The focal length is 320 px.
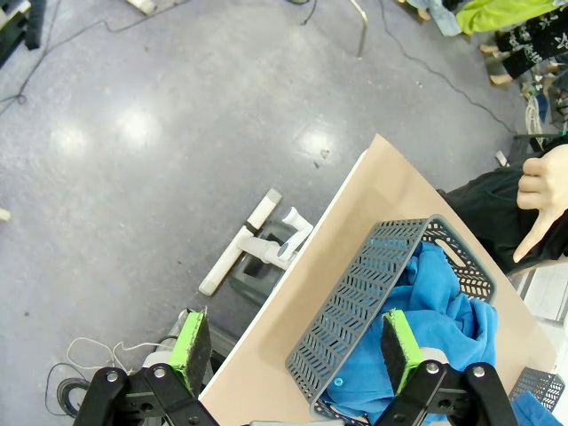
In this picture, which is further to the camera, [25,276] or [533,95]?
[533,95]

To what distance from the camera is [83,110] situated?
3.541 feet

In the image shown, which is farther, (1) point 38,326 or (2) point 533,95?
(2) point 533,95

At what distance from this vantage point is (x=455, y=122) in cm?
171.9

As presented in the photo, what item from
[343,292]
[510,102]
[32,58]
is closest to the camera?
[343,292]

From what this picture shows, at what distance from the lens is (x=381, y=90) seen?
152.3cm

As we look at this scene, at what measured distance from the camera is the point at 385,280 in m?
0.382

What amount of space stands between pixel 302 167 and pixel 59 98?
1.100m

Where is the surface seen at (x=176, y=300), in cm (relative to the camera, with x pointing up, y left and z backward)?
(-34.8, 44.2, -121.0)

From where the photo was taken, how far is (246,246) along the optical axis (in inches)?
46.95

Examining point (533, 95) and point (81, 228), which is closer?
point (81, 228)

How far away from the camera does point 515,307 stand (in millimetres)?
665

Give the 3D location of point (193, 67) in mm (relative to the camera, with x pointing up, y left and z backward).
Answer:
(617, 393, -1222)

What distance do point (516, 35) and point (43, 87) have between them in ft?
9.626

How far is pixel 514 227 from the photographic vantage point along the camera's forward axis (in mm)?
712

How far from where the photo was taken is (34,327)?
3.286 ft

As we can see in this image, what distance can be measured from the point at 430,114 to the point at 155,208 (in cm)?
150.7

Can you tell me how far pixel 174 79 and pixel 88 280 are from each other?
2.918 feet

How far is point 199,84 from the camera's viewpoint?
1.231 metres

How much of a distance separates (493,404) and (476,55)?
2.497 meters

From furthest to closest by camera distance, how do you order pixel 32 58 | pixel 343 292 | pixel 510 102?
pixel 510 102
pixel 32 58
pixel 343 292

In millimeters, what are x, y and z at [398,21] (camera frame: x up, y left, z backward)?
(1125, -654, -1578)

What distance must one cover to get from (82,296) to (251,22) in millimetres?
1398
